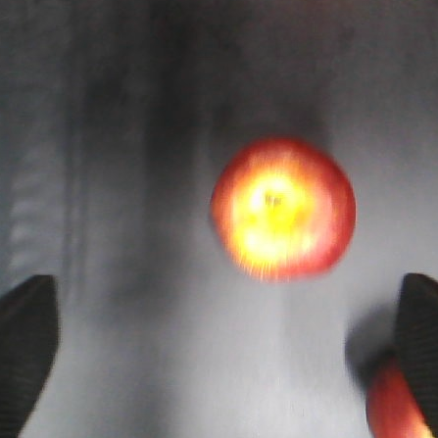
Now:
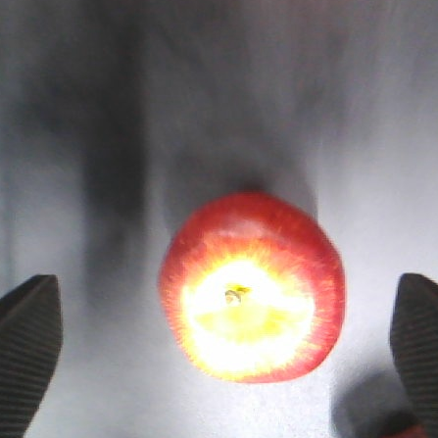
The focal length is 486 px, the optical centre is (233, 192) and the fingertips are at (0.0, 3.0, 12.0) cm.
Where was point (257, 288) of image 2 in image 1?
[288, 195]
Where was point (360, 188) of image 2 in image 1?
[366, 153]
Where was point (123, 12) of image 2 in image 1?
[182, 15]
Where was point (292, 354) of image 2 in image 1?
[314, 245]
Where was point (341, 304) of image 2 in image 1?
[351, 213]
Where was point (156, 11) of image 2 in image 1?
[207, 14]
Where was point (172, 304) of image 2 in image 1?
[224, 209]
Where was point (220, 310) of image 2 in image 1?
[260, 211]
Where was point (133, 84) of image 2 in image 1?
[188, 68]
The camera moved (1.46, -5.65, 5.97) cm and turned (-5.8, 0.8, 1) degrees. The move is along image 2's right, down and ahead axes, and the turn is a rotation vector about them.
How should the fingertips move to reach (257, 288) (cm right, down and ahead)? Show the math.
Match in image 1: (288, 195)
Lens distortion: small
Without the rotation = (288, 195) rotated by (5.8, -0.8, -1) degrees = (281, 145)
Shift in y = 145 - 288 = -143 px
Pixels from centre = 145 - 192 = -47 px
Depth = (focal length * move down - pixels from centre * move ahead) / shift = (486 * (-5.65) - (-47) * 5.97) / (-143) = (-2745.9 - (-280.59)) / (-143) = -2465.31 / (-143) = 17.2 cm
Right of the camera = (x - centre x) * depth / focal length = (257 - 233) * 17.2 / 486 = 0.8 cm
Down from the camera = (y - centre y) * depth / focal length = (288 - 192) * 17.2 / 486 = 3.4 cm
From the fingertips = (right, down, depth) - fingertips = (0.8, 3.4, 17.2) - (0.0, 3.0, 12.0) = (0.8, 0.4, 5.2) cm
Between the fingers? no
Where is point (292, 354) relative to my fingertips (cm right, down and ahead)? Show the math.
Match in image 1: (314, 245)
Lens distortion: small
Without the rotation = (314, 245) rotated by (5.8, -0.8, -1) degrees = (307, 194)
Shift in y = 194 - 354 = -160 px
Pixels from centre = 194 - 192 = 2 px
Depth = (focal length * move down - pixels from centre * move ahead) / shift = (486 * (-5.65) - 2 * 5.97) / (-160) = (-2745.9 - 11.94) / (-160) = -2757.84 / (-160) = 17.2 cm
Right of the camera = (x - centre x) * depth / focal length = (292 - 233) * 17.2 / 486 = 2.1 cm
Down from the camera = (y - centre y) * depth / focal length = (354 - 192) * 17.2 / 486 = 5.7 cm
From the fingertips = (right, down, depth) - fingertips = (2.1, 5.7, 17.2) - (0.0, 3.0, 12.0) = (2.1, 2.7, 5.2) cm
Between the fingers? no
